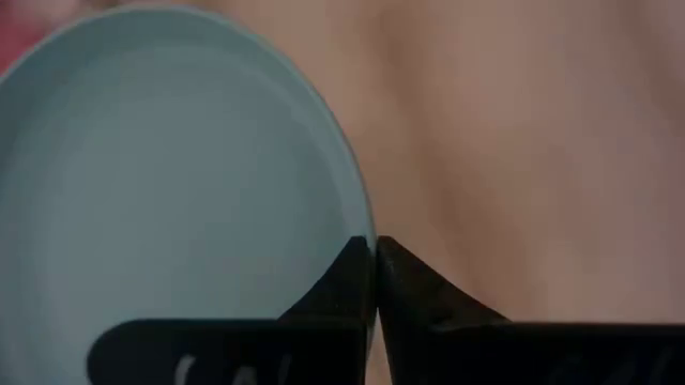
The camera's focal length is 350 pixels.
Taking depth into account, pixel (501, 42) and pixel (117, 264) are 9.1 inches apart.
From the viewpoint of this photo, pixel (117, 264) is 5.6 inches away.
From the camera's viewpoint, the closer of pixel (665, 221) and pixel (269, 259) is pixel (269, 259).
The camera sees pixel (501, 42) at a depth of 8.0 inches.
Looking at pixel (166, 224) and pixel (531, 221), what sits nearer the lens is pixel (166, 224).
